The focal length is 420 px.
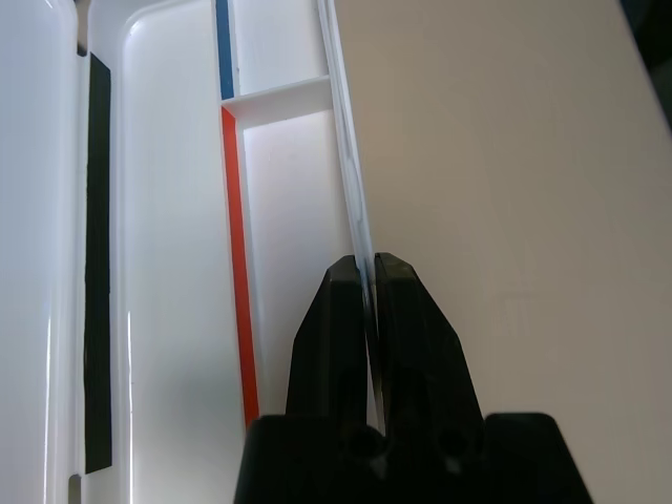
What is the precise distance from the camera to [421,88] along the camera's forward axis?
0.168 m

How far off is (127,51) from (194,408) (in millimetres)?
132

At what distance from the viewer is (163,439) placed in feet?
0.399

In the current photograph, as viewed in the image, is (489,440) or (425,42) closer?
(489,440)

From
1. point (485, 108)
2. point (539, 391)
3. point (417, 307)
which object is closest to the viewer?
point (417, 307)

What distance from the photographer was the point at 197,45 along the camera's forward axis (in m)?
0.153

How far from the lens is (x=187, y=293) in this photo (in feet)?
0.435

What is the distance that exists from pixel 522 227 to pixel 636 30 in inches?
3.61

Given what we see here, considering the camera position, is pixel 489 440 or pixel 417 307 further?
pixel 417 307

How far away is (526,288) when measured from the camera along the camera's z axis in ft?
0.461

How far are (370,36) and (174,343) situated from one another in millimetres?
146

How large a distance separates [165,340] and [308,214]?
6.0 cm

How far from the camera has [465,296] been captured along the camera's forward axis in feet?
0.470

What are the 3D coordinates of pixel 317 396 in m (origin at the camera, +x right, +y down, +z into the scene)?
(-0.004, 0.024, 0.071)

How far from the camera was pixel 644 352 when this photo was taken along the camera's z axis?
0.129 m

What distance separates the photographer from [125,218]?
0.464 ft

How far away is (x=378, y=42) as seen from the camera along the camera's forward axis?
0.176m

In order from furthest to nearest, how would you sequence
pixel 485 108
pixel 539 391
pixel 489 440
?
1. pixel 485 108
2. pixel 539 391
3. pixel 489 440

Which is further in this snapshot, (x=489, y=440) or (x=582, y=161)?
(x=582, y=161)

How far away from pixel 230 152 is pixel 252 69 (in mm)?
32

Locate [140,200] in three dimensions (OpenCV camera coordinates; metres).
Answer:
(-0.069, -0.019, 0.143)

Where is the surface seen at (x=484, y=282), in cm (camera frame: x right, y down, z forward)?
(5.0, 1.0, 14.3)

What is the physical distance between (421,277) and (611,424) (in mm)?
73
